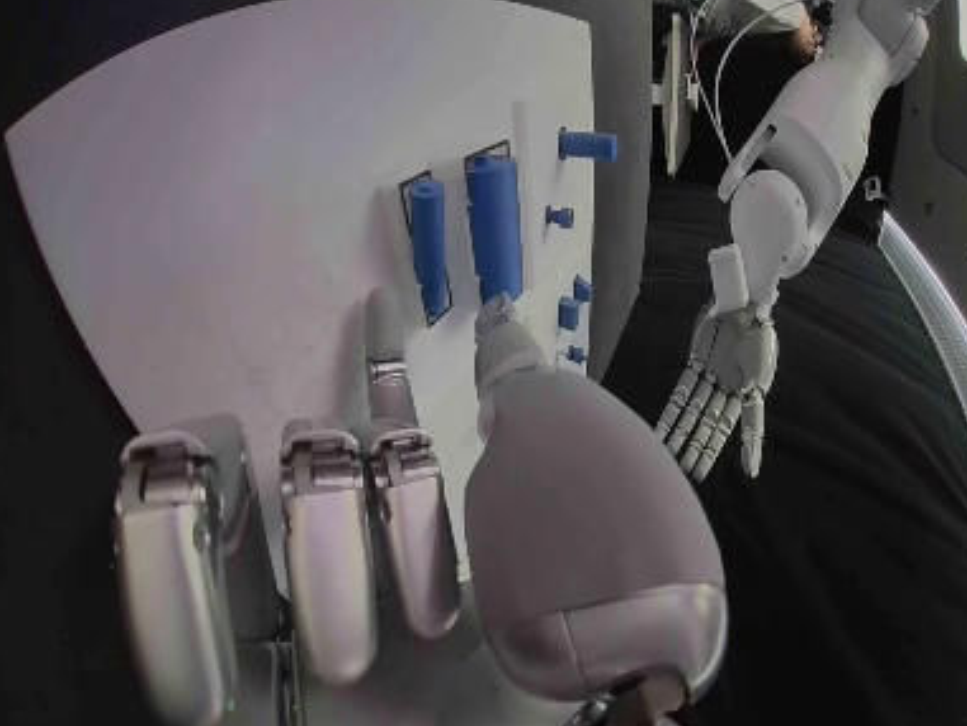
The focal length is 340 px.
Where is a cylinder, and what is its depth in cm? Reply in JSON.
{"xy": [493, 196], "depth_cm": 14.9}
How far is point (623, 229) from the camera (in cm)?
48.3
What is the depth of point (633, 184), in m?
0.490
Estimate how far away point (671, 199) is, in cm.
196.1
